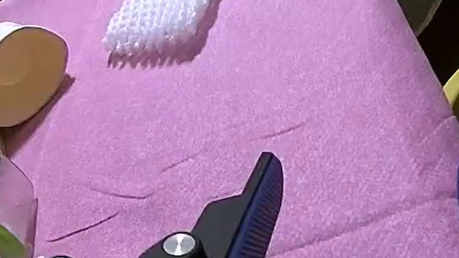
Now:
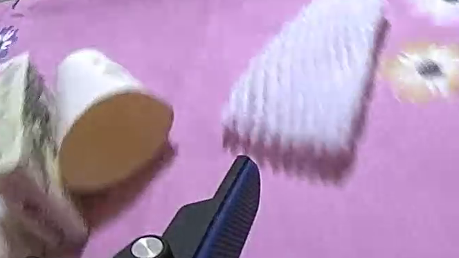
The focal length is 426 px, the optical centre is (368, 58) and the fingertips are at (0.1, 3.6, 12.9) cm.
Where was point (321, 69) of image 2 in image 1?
out of view
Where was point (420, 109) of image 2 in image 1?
out of view
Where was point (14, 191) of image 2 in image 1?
out of view
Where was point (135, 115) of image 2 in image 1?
[35, 50]
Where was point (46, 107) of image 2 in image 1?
out of view
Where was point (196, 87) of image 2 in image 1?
[91, 33]
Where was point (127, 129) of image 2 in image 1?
[30, 64]
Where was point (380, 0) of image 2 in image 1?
out of view
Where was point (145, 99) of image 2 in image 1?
[40, 32]
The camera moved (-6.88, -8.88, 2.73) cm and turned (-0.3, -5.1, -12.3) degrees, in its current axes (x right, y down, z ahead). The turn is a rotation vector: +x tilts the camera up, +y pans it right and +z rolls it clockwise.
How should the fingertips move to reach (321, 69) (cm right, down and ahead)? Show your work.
In image 1: out of view, so can't triangulate
Estimated depth ≈ 27.2 cm
Right of the camera = (x - centre x) * depth / focal length = (321 - 368) * 27.2 / 426 = -3.0 cm
Down from the camera = (y - centre y) * depth / focal length = (69 - 58) * 27.2 / 426 = 0.7 cm
Offset = (right, down, depth) - fingertips = (-3.0, 0.7, 27.2) - (0.1, 3.6, 12.9) = (-3.1, -2.9, 14.3) cm
If I closed now, would that point be between the fingertips? no
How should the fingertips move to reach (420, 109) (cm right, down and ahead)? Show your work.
In image 1: out of view, so can't triangulate
Estimated depth ≈ 26.3 cm
Right of the camera = (x - centre x) * depth / focal length = (420 - 368) * 26.3 / 426 = 3.2 cm
Down from the camera = (y - centre y) * depth / focal length = (109 - 58) * 26.3 / 426 = 3.1 cm
Offset = (right, down, depth) - fingertips = (3.2, 3.1, 26.3) - (0.1, 3.6, 12.9) = (3.1, -0.5, 13.4) cm
If I closed now, would that point be between the fingertips? no
